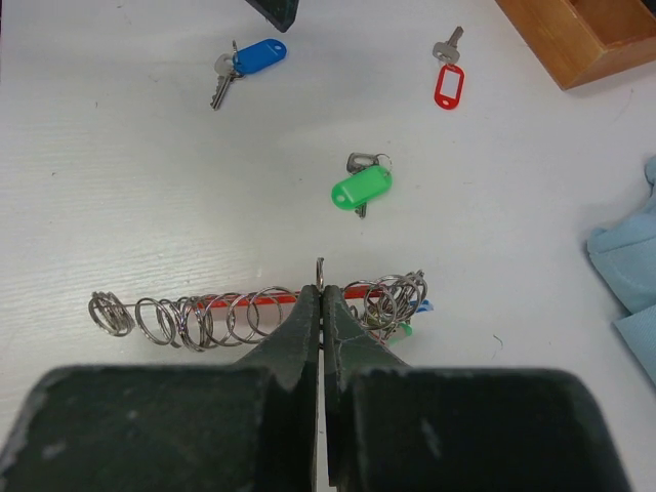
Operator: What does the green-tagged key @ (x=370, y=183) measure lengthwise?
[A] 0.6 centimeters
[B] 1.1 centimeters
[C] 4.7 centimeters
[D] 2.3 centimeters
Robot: [C]
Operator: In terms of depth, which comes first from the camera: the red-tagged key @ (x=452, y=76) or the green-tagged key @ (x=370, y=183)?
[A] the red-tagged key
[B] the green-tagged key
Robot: [B]
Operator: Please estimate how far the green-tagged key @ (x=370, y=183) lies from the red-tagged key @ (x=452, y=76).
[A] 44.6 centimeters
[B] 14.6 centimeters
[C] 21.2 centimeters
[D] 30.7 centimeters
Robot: [B]
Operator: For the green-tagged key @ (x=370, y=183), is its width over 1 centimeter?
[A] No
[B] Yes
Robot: [B]
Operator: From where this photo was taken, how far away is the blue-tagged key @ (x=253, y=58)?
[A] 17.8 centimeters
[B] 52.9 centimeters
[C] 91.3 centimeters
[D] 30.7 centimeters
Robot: [D]
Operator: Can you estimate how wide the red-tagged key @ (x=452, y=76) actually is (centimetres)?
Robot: 2.3 centimeters
